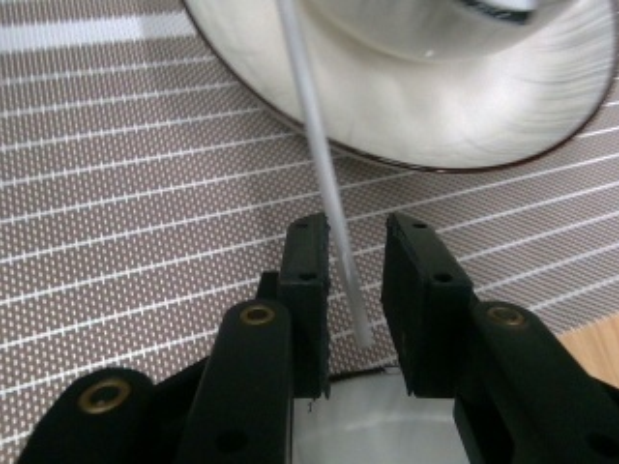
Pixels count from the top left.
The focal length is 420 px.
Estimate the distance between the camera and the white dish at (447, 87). 172 millimetres.
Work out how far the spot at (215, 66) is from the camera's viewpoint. 163 millimetres.
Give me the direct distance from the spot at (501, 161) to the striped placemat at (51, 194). 148 millimetres.
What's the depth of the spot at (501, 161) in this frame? 138 millimetres.
